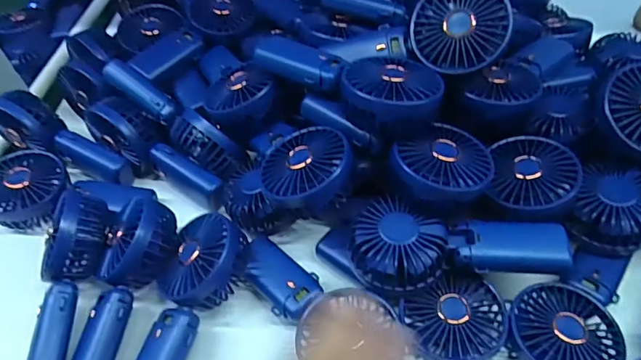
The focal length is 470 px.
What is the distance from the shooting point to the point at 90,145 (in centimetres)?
52.6

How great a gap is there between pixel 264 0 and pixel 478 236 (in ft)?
1.383

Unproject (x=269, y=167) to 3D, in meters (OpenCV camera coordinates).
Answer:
(-0.047, -0.012, 0.431)

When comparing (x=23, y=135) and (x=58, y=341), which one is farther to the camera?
(x=23, y=135)

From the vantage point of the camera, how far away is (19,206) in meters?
0.507

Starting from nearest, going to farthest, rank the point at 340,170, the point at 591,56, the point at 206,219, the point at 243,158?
the point at 340,170 < the point at 206,219 < the point at 243,158 < the point at 591,56

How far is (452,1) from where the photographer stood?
0.424m

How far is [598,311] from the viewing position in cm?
39.3

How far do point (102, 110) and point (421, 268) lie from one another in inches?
14.65

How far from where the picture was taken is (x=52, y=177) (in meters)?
0.516

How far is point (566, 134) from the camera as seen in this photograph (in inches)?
17.90

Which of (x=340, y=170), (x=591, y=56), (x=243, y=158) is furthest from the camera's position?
(x=591, y=56)

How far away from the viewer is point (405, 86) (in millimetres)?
392

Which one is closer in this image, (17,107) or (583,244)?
(583,244)

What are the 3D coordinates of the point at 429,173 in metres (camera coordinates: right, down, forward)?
(0.091, -0.005, 0.385)

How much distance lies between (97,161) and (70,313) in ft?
0.578

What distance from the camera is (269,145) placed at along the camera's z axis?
46.8 cm

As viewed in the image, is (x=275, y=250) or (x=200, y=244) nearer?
(x=200, y=244)

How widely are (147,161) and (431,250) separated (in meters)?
0.329

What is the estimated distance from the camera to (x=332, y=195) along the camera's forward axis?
397 millimetres

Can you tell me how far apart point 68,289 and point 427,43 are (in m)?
0.391

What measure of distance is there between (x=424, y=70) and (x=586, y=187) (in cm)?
18.8

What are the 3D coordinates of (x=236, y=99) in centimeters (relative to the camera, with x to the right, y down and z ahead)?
(-8.4, -8.1, 46.7)
